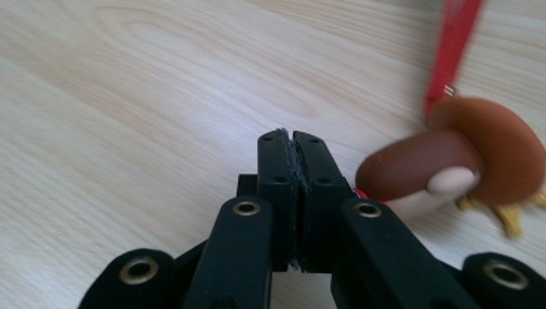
Q1. depth from camera for the brown charm located at (460, 165)
A1. 96 mm

Q2. How far into the scene is the surface at (348, 91), counting from the camera?
A2. 138 mm

Q3. Taking the surface at (9, 132) as the closer one, how much farther is the surface at (435, 2)?
A3. 47 mm

Q4. what depth is the surface at (101, 220) at
A4. 107 mm

Q5. Tell me the distance from the viewpoint to the surface at (539, 63).
A5. 149 mm

Q6. For this image, is the camera closer to the surface at (397, 239) or not, when compared with the surface at (115, 118)? Yes or no?
A6. yes

